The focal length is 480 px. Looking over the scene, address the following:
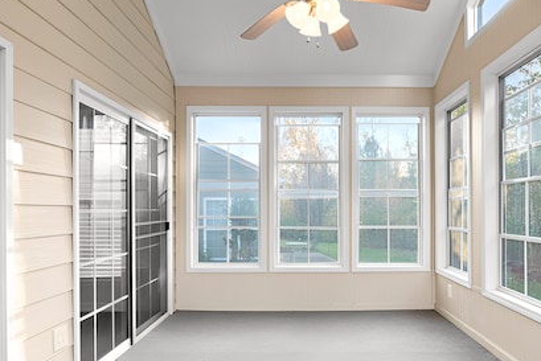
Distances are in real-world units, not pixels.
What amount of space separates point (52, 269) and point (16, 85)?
109 cm

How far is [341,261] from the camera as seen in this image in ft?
18.4

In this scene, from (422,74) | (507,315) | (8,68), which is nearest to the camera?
(8,68)

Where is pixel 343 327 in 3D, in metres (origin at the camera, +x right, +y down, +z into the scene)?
(0.75, 1.51, 4.78)

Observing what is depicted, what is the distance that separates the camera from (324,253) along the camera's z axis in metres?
5.69

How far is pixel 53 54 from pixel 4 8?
47 cm

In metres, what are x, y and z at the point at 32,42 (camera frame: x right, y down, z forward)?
(-1.32, -0.76, 2.84)

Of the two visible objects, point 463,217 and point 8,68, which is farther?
point 463,217

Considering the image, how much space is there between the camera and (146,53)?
481cm

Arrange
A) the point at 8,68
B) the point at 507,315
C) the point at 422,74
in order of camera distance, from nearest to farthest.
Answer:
the point at 8,68 < the point at 507,315 < the point at 422,74

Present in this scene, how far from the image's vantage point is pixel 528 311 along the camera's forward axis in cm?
319

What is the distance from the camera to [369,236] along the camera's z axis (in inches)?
222

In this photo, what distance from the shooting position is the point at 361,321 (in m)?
4.98

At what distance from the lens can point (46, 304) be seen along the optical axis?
9.57 ft

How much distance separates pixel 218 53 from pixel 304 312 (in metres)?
3.12

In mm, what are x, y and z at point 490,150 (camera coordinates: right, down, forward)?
(1888, -260, 3984)

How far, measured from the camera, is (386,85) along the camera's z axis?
5681 millimetres

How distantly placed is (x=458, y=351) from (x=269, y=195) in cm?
275

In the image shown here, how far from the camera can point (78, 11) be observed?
11.0ft

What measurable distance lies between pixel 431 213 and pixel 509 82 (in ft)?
6.84

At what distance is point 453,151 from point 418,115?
2.38ft

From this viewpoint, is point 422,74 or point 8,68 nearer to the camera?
point 8,68
